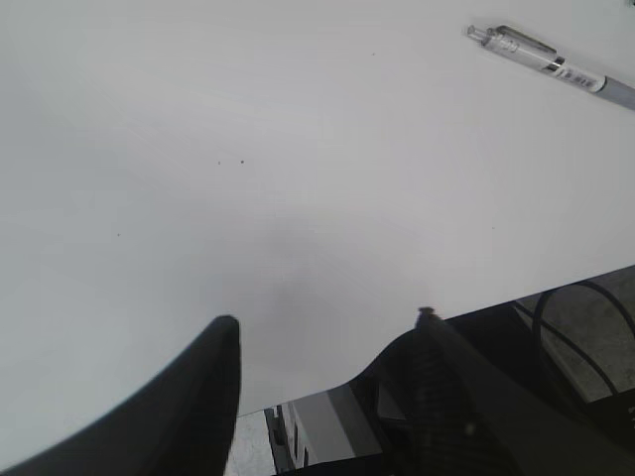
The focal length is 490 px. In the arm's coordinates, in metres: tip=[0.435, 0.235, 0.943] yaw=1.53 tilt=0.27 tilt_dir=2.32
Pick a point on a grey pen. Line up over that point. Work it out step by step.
Grey pen: at (503, 40)
Going straight down, the gripper lands at: (267, 222)
Offset right in the image ~ 0.141 m
Offset up in the image ~ 0.108 m
Image right, in the arm's axes = (cos(yaw), sin(yaw)) = (cos(1.53), sin(1.53)) = (0.041, 0.999)
Image up, in the arm's axes = (-sin(yaw), cos(yaw)) = (-0.999, 0.041)
Move = offset right * image right + offset up * image up = 0.141 * (0.041, 0.999) + 0.108 * (-0.999, 0.041) = (-0.102, 0.145) m
New position = tip + move = (0.435, 0.235) + (-0.102, 0.145) = (0.333, 0.380) m
Length of the move = sqrt((-0.102)**2 + 0.145**2) = 0.177 m
Already lined up (within 0.02 m)? 0.177 >= 0.02, so no
